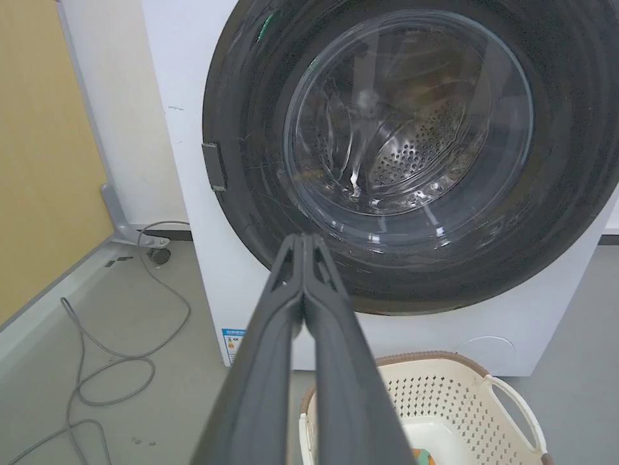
1. What's the length of the vector from the surface at (387, 192) to the door at (570, 148)? A rough figure will do. Tell me briefly.
I get 23 cm.
2. Need to know the nearer one: the surface at (40, 165) or the door at (570, 148). Tell me briefly.
The door at (570, 148) is the nearer one.
3. What distance is the surface at (38, 270) from the camera at? A rough figure will do. Tell me briefly.
The camera is 80 cm from the surface at (38, 270).
4. What depth would a depth sensor at the camera report for the surface at (186, 375)? A rough figure will do. Tell me briefly.
The camera is 68 cm from the surface at (186, 375).
5. The surface at (349, 82) or the surface at (387, 192), farther from camera? Tell me briefly.
Probably the surface at (387, 192).
6. Quick one: depth of the surface at (285, 134)? A rough figure will do. Tell me briefly.
42 cm.
